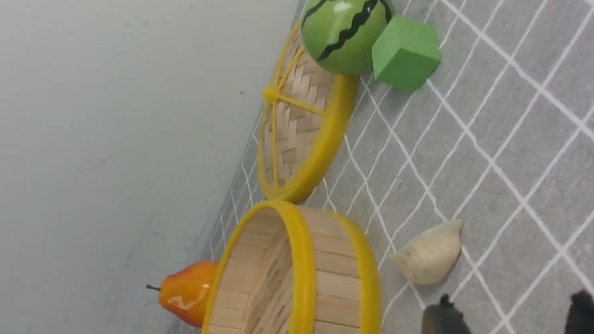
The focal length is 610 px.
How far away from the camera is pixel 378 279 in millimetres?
444

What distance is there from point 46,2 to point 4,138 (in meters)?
0.19

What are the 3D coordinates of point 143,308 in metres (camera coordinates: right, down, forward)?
(-0.250, 0.230, 0.977)

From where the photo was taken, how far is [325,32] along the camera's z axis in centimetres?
48.6

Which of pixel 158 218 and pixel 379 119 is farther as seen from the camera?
pixel 158 218

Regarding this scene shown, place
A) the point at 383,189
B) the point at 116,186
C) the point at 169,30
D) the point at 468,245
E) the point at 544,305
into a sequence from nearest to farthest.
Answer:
the point at 544,305
the point at 468,245
the point at 383,189
the point at 169,30
the point at 116,186

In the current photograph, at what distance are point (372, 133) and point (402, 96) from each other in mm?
46

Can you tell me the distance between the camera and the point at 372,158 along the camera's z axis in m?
0.50

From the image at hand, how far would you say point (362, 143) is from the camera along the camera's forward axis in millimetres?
524

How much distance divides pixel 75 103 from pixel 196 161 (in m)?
0.18

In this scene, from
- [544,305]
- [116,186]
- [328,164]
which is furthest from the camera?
[116,186]

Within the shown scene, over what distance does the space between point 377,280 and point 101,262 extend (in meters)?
0.60

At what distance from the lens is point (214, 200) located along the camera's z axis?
919 mm

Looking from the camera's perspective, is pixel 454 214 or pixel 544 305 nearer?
pixel 544 305

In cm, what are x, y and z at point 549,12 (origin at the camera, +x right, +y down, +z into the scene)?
(13.8, -8.4, 34.9)

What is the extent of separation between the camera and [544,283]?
302 mm

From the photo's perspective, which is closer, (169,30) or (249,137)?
(169,30)

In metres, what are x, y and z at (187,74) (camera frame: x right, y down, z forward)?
(-0.149, -0.125, 0.829)

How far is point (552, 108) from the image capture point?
0.33 m

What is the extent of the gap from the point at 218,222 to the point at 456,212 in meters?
0.58

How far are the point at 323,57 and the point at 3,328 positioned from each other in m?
0.74

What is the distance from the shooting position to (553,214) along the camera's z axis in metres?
0.31

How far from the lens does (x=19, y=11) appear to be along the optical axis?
0.75 m
